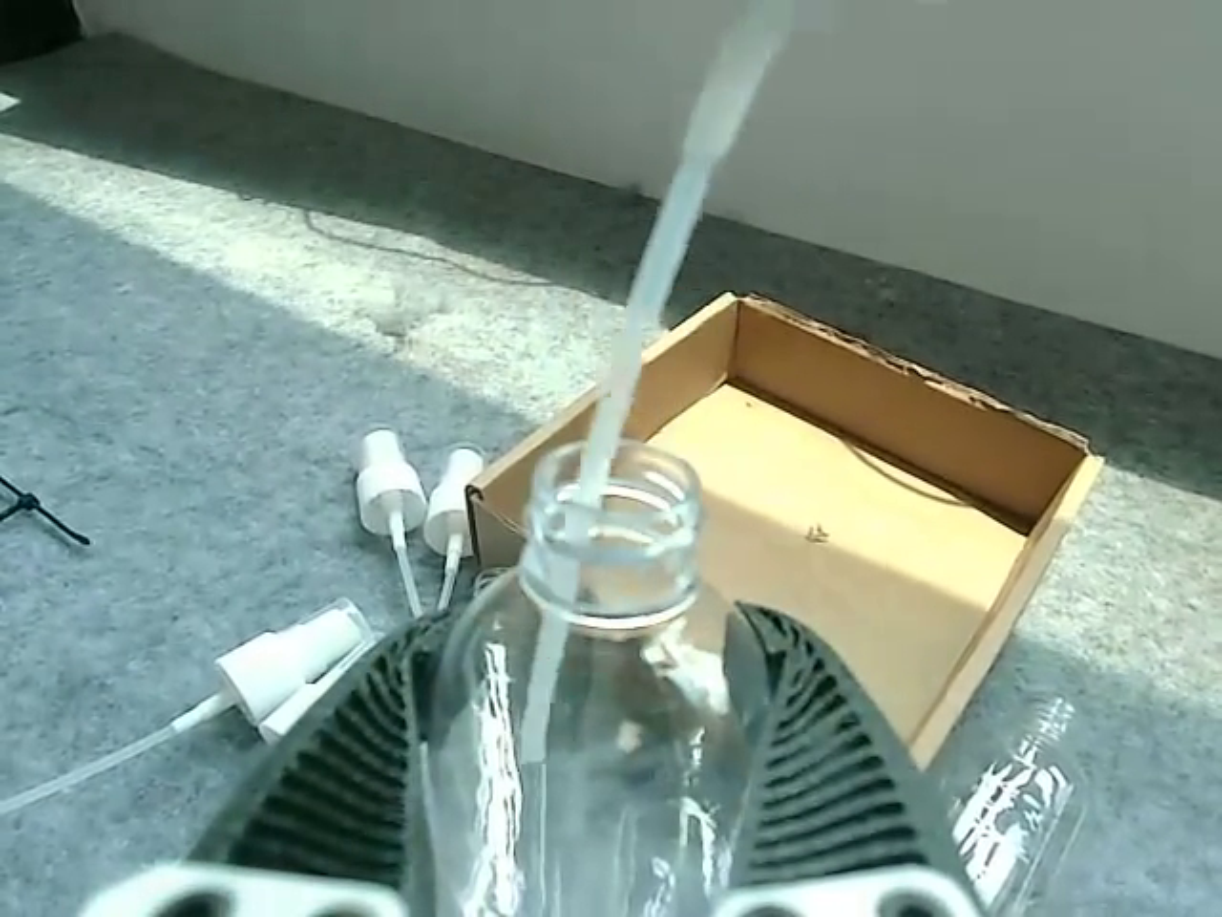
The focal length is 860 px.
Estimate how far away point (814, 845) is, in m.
0.085
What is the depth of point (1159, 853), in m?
0.239
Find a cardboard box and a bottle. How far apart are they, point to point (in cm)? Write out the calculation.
Cardboard box: pixel (888, 507), depth ~ 32.8 cm
Bottle: pixel (617, 826), depth ~ 10.2 cm
Difference across the image ~ 10.3 cm
Depth difference = 32.8 - 10.2 = 22.6 cm
Total distance = sqrt(difference across the image**2 + depth difference**2) = sqrt(10.3**2 + 22.6**2) = 24.8 cm
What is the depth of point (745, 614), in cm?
11.8
